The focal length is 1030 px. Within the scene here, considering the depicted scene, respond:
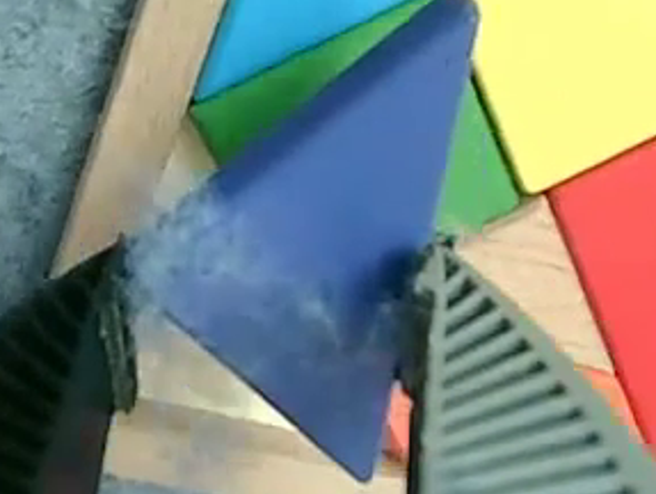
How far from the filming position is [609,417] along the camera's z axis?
4.02 inches

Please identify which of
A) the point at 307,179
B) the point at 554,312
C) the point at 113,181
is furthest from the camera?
the point at 554,312

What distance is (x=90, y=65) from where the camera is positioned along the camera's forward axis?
13.9cm

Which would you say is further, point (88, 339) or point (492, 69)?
point (492, 69)

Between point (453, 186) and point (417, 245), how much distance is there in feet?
0.09

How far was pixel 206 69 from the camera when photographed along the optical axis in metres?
0.13

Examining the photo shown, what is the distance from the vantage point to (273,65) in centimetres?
13.4

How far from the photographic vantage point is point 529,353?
0.360 feet

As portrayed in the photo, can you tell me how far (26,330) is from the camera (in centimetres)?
11.2

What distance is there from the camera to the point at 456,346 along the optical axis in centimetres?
10.9

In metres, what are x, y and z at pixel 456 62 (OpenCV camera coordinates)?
(0.014, -0.021, 0.118)

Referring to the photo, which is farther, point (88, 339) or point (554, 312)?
point (554, 312)

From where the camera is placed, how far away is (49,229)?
14.9 cm

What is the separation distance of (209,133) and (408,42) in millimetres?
32

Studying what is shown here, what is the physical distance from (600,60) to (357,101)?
0.04 meters

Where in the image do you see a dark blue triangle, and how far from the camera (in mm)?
(339, 225), 118 mm

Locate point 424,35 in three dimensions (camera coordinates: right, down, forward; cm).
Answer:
(1.1, -2.4, 11.8)

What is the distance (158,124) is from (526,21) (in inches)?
1.98
